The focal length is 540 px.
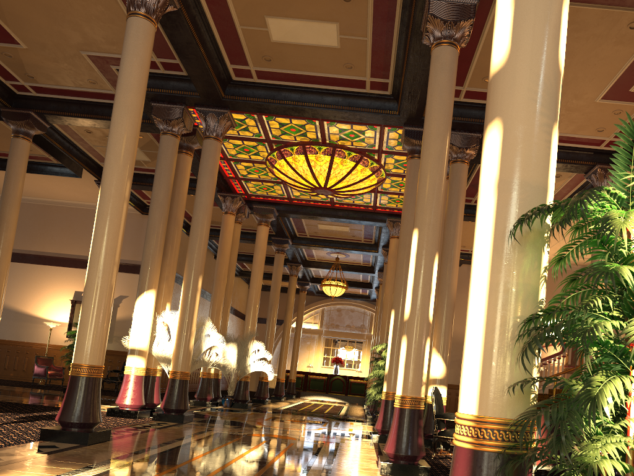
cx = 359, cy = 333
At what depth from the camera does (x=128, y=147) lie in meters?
6.71

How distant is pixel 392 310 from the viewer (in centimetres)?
1001

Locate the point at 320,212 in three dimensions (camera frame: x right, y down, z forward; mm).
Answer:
(-1228, -3653, 16252)

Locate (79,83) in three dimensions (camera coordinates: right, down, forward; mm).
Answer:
(-5448, -4814, 10350)

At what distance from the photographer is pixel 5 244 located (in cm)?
1093

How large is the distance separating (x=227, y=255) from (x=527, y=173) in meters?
13.4

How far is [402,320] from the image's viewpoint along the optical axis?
9.90m

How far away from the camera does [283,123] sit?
437 inches

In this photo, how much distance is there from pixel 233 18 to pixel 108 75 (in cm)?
340

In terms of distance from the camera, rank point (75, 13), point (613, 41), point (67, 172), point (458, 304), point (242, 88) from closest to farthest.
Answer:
1. point (613, 41)
2. point (75, 13)
3. point (242, 88)
4. point (67, 172)
5. point (458, 304)

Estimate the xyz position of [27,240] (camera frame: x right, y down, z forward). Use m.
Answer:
(-11.51, -3.24, 18.60)

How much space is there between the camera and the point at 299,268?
23273 millimetres

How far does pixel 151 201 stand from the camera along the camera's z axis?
10134mm

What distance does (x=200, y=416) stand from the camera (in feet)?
37.8

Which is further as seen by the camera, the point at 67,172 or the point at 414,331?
the point at 67,172

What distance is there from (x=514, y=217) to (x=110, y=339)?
18.3 m

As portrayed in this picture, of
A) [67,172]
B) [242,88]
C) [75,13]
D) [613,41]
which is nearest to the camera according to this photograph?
[613,41]

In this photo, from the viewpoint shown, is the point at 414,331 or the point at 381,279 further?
the point at 381,279

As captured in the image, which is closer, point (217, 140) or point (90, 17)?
point (90, 17)

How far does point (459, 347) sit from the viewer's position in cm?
2064

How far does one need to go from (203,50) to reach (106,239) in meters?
3.86

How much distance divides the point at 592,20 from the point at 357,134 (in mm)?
5113

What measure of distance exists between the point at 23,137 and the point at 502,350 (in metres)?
12.3
